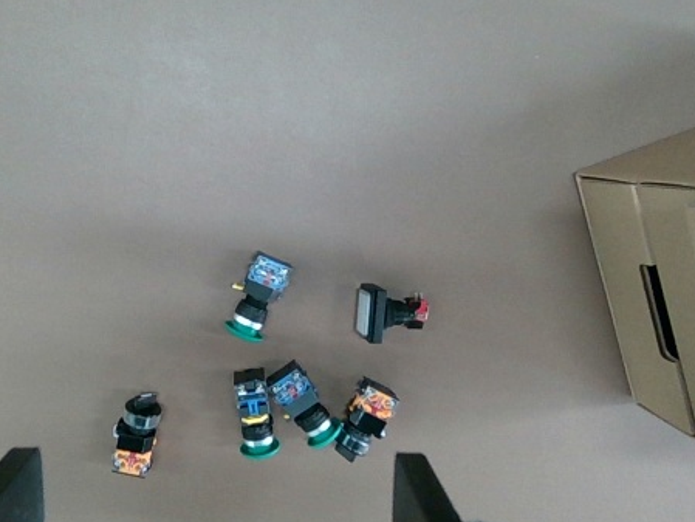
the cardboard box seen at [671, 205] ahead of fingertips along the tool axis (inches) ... 11
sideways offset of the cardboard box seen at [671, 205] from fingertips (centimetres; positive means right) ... 31
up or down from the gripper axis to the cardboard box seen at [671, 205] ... up
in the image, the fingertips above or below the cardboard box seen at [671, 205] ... below
